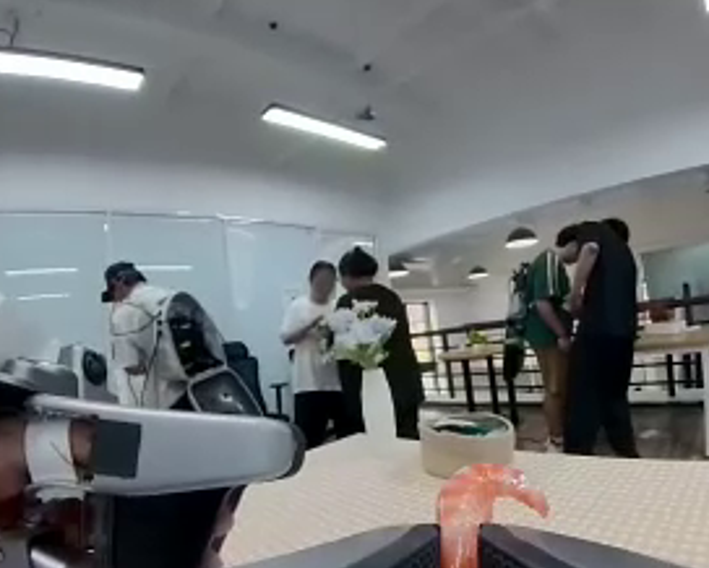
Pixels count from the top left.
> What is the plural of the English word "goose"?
Geese
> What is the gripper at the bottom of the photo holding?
A pinkish-orange shrimp
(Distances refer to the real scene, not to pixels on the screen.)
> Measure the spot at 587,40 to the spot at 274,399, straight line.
15.1 ft.
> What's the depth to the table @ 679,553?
0.9 ft.
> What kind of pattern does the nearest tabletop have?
A pale checked pattern
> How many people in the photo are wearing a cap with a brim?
One
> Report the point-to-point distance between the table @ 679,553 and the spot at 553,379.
7.2 ft.
